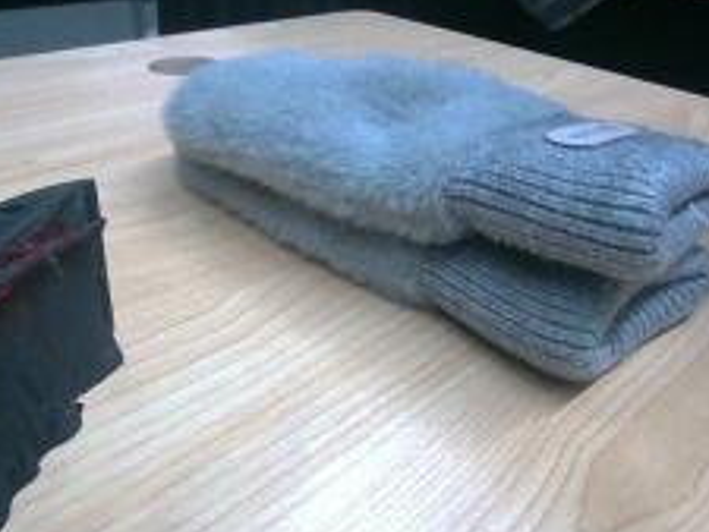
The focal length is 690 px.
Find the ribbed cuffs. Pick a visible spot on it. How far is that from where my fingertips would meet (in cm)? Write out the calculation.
Where the fingertips would meet: pixel (436, 231), depth ≈ 11.4 cm
Ribbed cuffs: pixel (590, 225), depth ≈ 17.3 cm
Forward = object depth - fingertip depth = 17.3 - 11.4 = 5.9 cm
Right of the fingertips ≈ 4.4 cm
Down from the fingertips ≈ 0.2 cm
Distance = √(forward² + right² + down²) = √(5.9² + 4.4² + 0.2²) = 7.4 cm
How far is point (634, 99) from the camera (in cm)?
46.1
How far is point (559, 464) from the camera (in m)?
0.171
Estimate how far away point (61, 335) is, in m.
0.078
